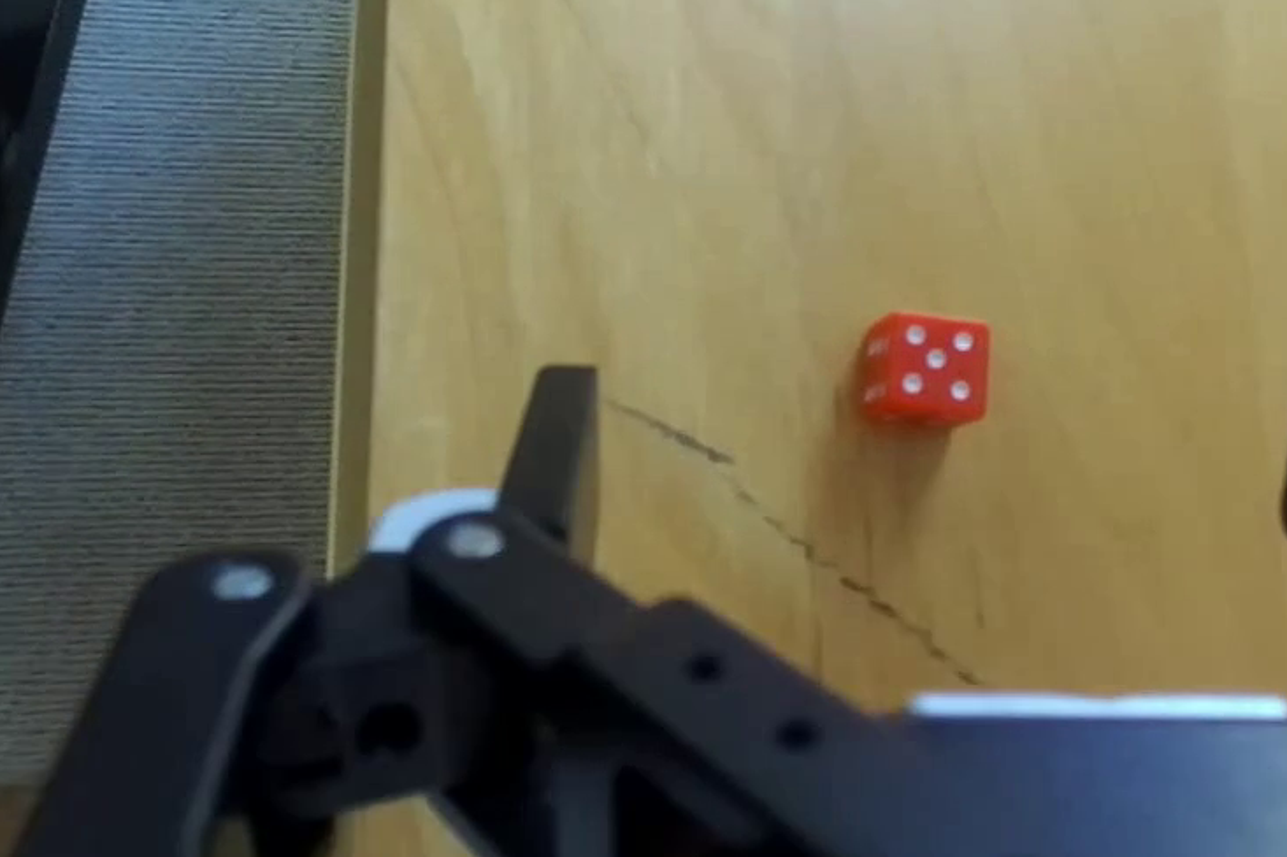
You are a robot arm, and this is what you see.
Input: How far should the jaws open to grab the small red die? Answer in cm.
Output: 2.0 cm
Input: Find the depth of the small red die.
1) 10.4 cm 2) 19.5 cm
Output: 2
